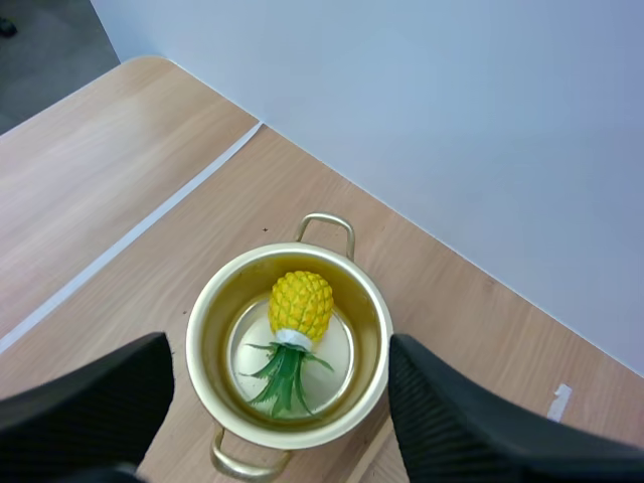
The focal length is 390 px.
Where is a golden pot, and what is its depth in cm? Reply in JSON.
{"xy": [211, 332], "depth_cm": 30.2}
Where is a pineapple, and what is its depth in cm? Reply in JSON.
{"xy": [300, 304], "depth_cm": 31.0}
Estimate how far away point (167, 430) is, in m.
0.33
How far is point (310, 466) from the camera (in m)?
0.32
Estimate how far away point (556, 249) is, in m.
0.33
